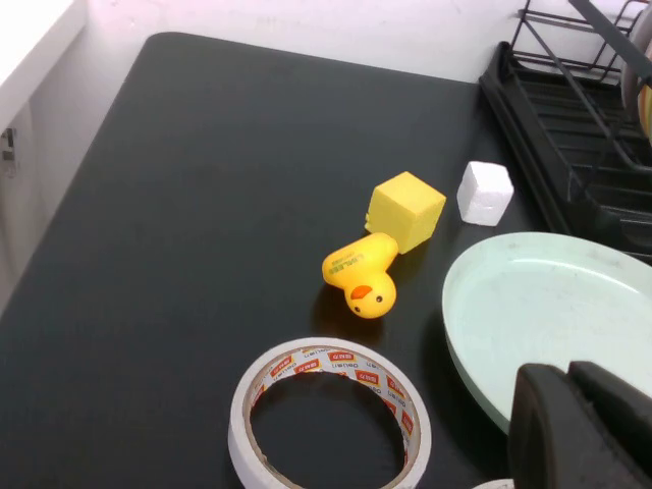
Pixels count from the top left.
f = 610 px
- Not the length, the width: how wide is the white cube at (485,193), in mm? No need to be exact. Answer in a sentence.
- The physical width of the white cube at (485,193) comes out to 42 millimetres.
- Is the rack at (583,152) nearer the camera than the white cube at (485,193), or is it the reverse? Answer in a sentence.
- Weighing the rack at (583,152) against the white cube at (485,193) for camera distance, the nearer is the white cube.
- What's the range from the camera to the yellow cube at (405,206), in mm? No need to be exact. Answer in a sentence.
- The distance between the lens and the yellow cube at (405,206) is 409 millimetres.
